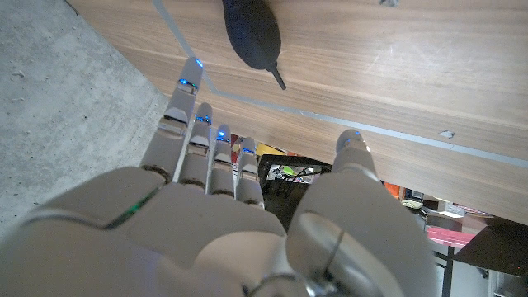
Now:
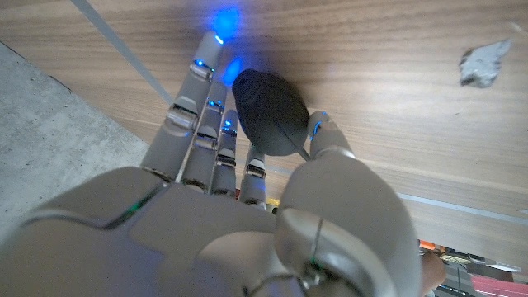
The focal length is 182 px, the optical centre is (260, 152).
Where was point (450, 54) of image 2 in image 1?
out of view
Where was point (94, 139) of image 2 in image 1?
[101, 65]
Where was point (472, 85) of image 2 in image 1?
[385, 3]
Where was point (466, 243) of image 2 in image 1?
[414, 178]
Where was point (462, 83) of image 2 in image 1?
[380, 2]
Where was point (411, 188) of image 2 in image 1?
[366, 116]
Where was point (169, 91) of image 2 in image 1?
[171, 12]
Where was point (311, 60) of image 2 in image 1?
out of view
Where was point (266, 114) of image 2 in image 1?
[246, 20]
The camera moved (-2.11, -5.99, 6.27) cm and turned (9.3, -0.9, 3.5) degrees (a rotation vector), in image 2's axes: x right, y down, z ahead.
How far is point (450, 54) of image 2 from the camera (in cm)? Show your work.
Match in image 1: out of view, so can't triangulate
Estimated depth: about 9.7 cm
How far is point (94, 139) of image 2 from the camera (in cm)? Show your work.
Match in image 1: (101, 65)
Lens distortion: small, but non-square pixels can throw off triangulation
Estimated depth: about 34.8 cm
